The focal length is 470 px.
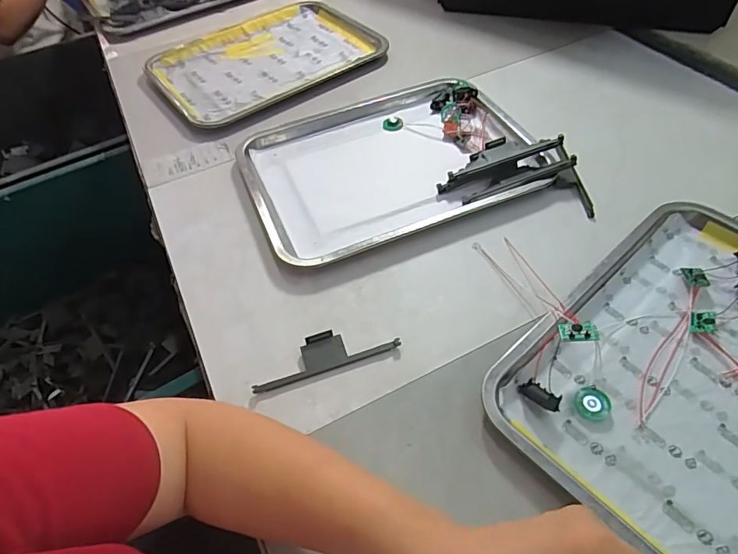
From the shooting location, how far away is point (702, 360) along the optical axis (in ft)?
1.370

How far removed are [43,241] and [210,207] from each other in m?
0.427

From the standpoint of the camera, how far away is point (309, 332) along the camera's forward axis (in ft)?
1.482

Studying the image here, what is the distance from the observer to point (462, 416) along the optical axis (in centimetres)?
40.3

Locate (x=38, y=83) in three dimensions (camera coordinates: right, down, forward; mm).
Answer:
(-749, -438, 1073)

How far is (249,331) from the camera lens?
1.502ft

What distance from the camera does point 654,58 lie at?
76.0cm

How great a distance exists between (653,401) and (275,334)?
33.7cm

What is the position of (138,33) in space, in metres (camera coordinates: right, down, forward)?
(-0.440, -0.465, 0.904)

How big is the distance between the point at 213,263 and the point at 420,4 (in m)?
0.718

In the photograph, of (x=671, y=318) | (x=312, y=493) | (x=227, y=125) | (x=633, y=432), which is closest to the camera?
(x=312, y=493)

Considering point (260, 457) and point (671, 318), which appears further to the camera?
point (671, 318)

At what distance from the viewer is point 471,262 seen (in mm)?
510

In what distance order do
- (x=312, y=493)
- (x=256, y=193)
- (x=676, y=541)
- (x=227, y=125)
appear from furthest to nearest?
(x=227, y=125), (x=256, y=193), (x=676, y=541), (x=312, y=493)

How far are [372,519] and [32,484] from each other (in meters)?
0.164

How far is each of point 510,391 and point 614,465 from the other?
92 millimetres

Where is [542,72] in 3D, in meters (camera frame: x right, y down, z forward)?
(0.269, -0.316, 0.734)

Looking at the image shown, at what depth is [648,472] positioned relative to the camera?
14.23 inches

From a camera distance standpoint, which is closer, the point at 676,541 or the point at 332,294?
the point at 676,541

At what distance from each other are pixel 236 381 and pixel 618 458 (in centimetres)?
32.8

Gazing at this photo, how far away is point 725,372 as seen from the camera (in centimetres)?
41.0

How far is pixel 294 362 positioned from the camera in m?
0.446
